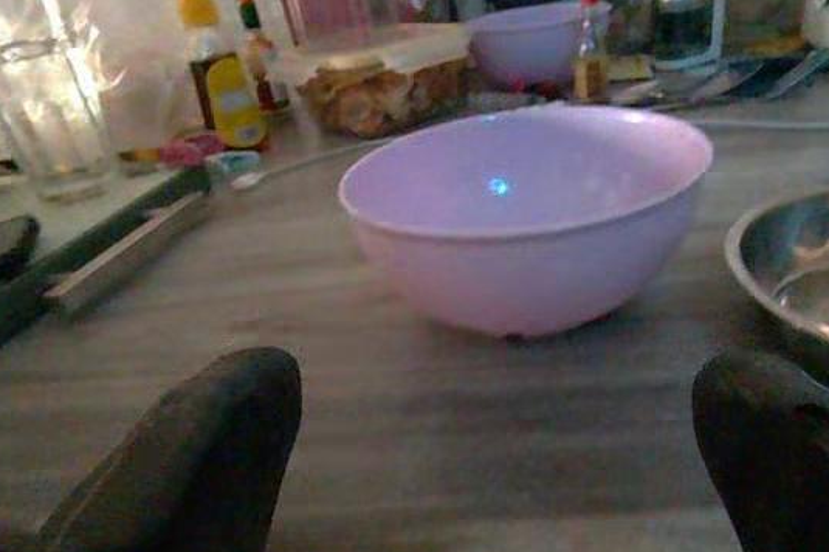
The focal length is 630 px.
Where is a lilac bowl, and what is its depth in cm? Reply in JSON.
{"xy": [526, 214], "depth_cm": 30.1}
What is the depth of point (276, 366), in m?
0.095
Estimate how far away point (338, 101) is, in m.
0.542
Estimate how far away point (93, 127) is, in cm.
44.5
